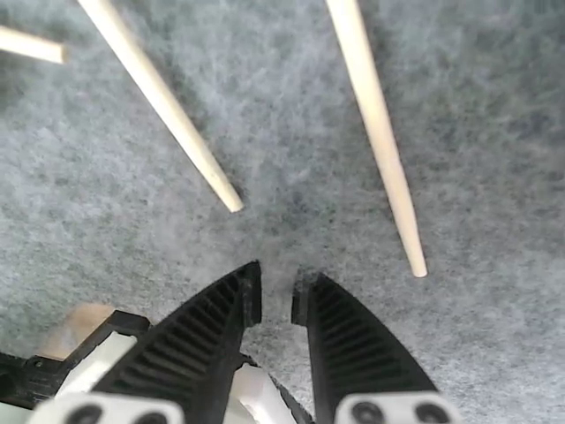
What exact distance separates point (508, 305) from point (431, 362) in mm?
38

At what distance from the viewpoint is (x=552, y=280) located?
119 millimetres

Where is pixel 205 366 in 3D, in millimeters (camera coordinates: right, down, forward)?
(-19, 34, 87)

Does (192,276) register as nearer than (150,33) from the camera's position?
No

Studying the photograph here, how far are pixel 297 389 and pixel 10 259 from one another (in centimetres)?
12.1

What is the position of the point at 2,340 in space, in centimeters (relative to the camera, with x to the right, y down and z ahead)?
(-13.0, 5.7, 17.7)

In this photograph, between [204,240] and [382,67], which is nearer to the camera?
[382,67]

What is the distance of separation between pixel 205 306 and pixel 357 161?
0.05 metres

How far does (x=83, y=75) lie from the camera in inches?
3.99

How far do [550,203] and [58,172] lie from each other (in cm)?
13.9

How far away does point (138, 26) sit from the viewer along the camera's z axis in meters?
0.09

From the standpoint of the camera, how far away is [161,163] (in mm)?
113

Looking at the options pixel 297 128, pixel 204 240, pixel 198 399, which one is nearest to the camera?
pixel 198 399

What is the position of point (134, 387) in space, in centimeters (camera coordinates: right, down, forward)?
(-3.1, 3.4, 7.9)

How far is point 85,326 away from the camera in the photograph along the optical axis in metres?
0.17

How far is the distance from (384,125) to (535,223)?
0.05 meters

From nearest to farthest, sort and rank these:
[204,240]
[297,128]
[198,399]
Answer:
[198,399] < [297,128] < [204,240]

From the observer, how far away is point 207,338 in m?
0.09

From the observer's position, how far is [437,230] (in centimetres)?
11.4

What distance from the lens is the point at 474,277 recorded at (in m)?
0.12

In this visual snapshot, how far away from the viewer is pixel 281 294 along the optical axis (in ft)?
0.44

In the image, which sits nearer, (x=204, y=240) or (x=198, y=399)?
(x=198, y=399)
